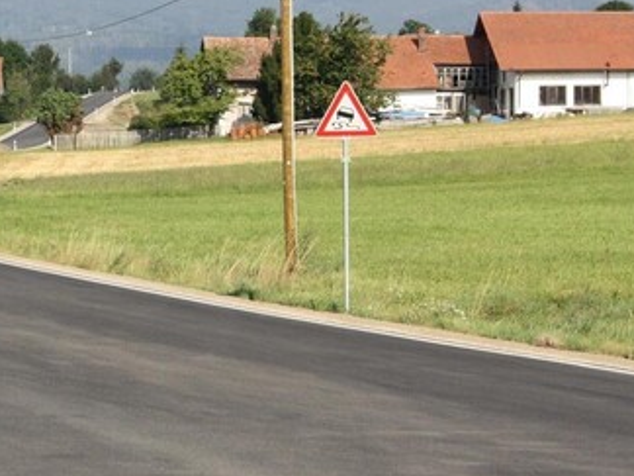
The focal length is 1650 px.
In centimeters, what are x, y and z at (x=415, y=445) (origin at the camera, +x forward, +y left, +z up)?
(1144, -67, -142)

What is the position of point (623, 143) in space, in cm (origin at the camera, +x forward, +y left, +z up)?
(7183, -1293, 399)

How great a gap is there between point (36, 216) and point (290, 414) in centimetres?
3716

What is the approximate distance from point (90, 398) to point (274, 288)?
11362 mm

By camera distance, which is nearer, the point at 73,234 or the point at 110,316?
the point at 110,316

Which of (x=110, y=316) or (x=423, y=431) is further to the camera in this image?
(x=110, y=316)

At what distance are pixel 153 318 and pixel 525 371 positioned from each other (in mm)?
5713

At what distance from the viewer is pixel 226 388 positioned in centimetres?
1412

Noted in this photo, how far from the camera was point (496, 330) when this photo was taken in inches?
786

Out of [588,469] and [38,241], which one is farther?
[38,241]

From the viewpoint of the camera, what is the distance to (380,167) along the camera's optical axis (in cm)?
6967

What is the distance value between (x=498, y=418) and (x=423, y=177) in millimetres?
53137

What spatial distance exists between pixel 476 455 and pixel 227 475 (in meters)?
1.83

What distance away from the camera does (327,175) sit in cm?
6907

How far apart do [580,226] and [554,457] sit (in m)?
29.9

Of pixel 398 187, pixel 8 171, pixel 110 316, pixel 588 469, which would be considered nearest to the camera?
pixel 588 469

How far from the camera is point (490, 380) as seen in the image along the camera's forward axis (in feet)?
49.5

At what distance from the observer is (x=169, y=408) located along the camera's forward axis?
12.9 m

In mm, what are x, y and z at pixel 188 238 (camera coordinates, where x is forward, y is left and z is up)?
(39330, 3051, -1)

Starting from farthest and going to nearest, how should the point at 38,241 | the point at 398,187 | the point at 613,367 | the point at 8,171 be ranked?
the point at 8,171 > the point at 398,187 > the point at 38,241 > the point at 613,367

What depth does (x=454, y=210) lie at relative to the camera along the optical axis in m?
48.1

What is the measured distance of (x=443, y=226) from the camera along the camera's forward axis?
42059 millimetres

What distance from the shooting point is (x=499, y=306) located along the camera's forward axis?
23725 mm
